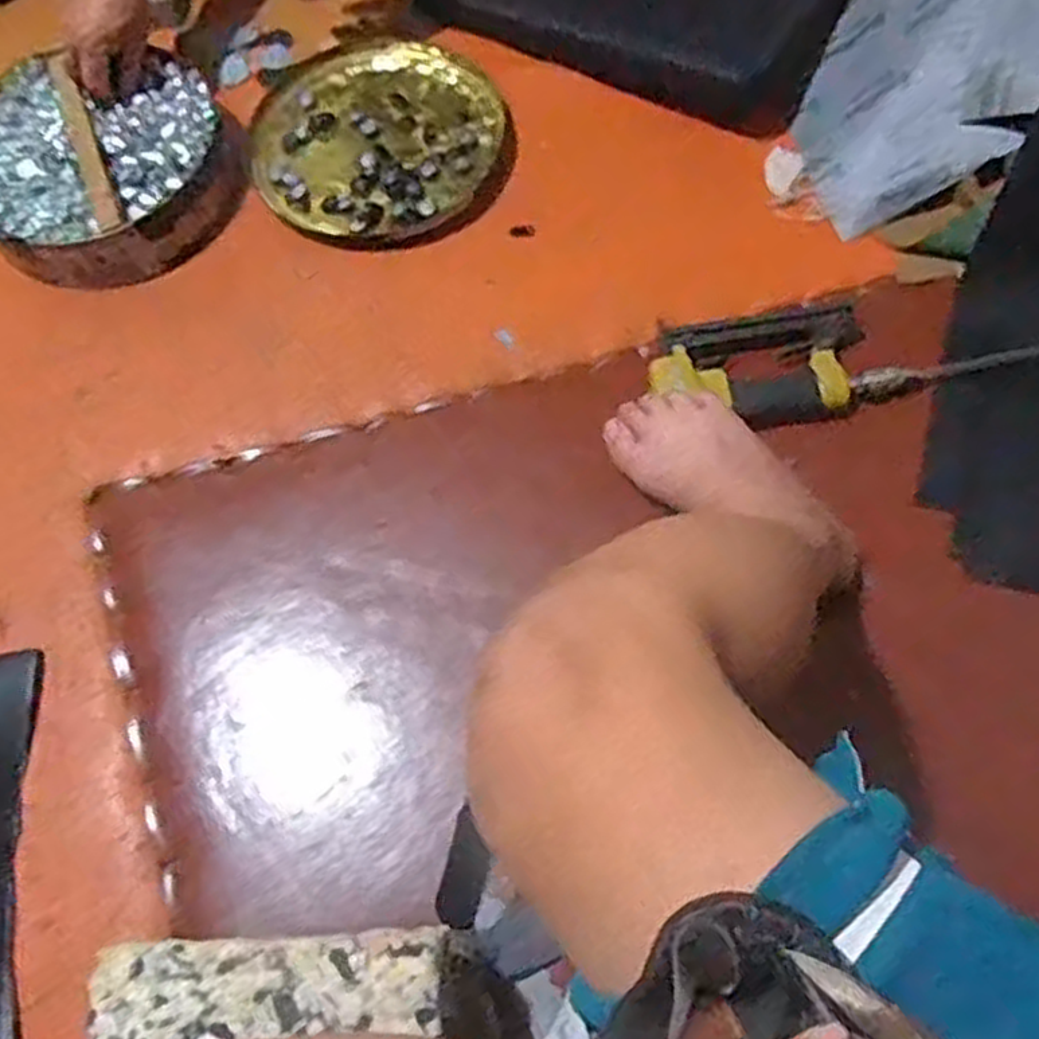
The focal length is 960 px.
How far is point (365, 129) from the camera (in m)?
1.010
